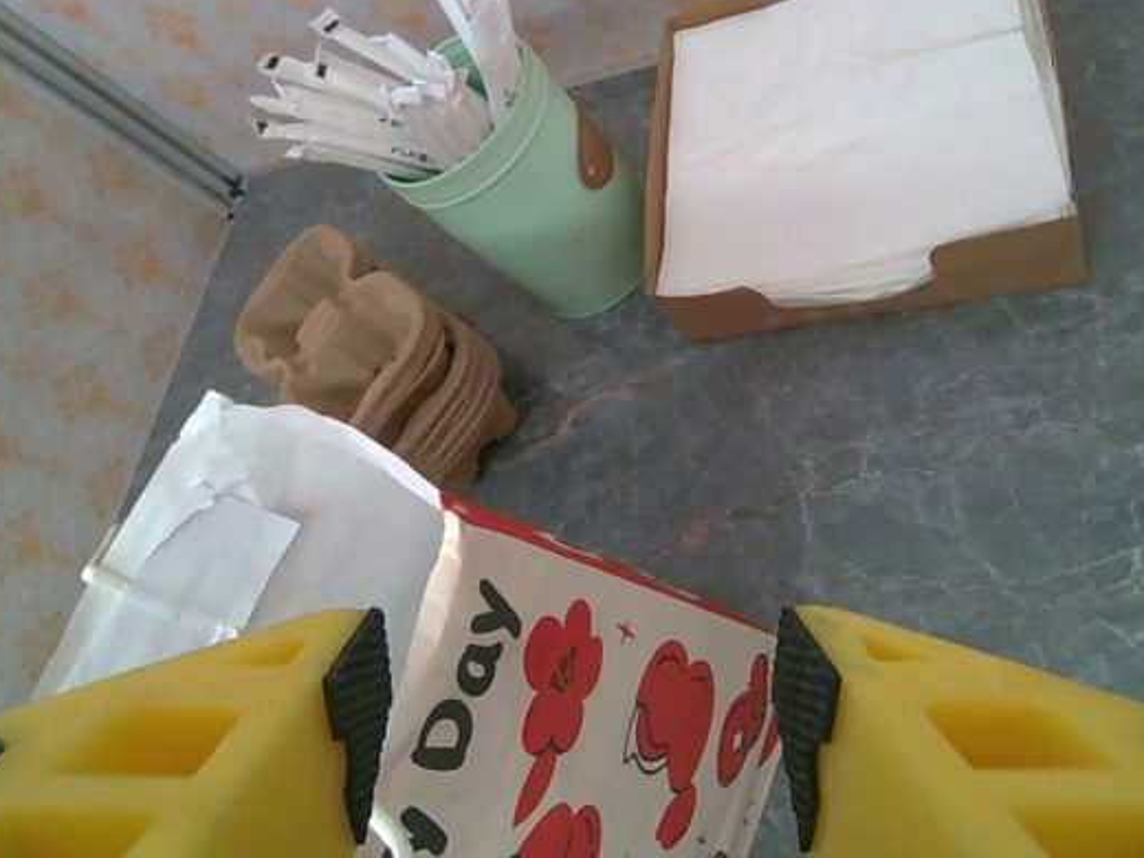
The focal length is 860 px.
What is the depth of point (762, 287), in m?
0.435
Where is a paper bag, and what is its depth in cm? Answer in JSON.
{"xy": [579, 709], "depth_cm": 23.4}
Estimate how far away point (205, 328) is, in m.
0.794
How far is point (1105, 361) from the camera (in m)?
0.380
